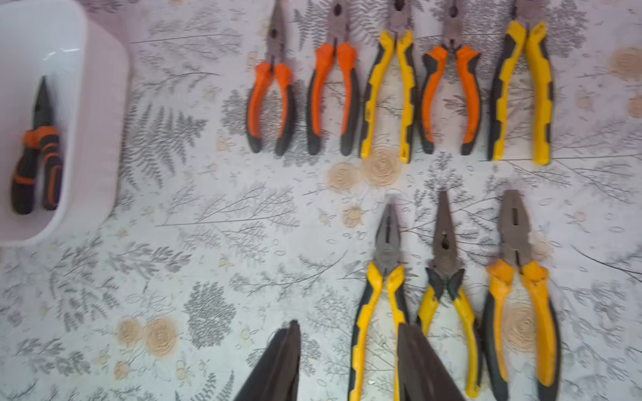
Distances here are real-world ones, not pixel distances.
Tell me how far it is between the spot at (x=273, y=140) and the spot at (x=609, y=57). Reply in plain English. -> As the crow flies, the spot at (x=273, y=140) to the spot at (x=609, y=57) is 13.0 inches.
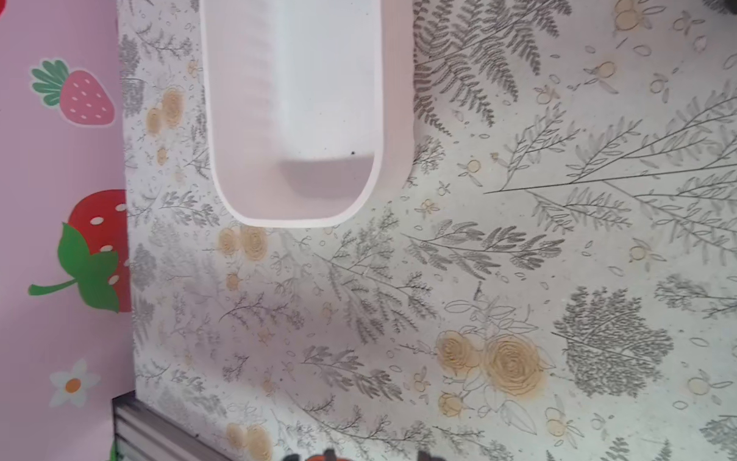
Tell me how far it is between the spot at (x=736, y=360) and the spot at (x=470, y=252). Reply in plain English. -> As the crow flies, the spot at (x=736, y=360) to the spot at (x=470, y=252) is 5.9 inches.
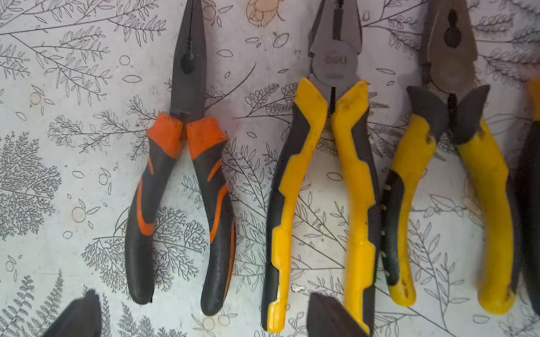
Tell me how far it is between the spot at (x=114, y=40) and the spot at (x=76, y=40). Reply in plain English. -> As the crow flies, the spot at (x=114, y=40) to the spot at (x=76, y=40) is 1.0 inches.
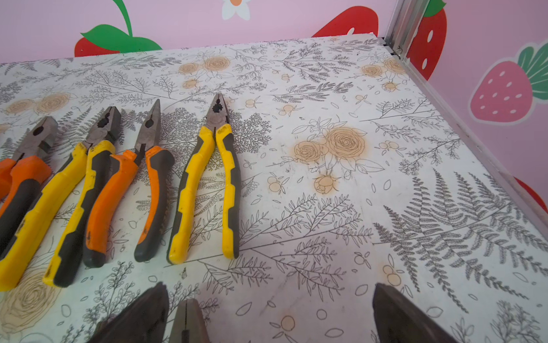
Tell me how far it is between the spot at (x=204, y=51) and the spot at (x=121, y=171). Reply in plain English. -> As the crow flies, the spot at (x=204, y=51) to the spot at (x=121, y=171) is 10.0 inches.
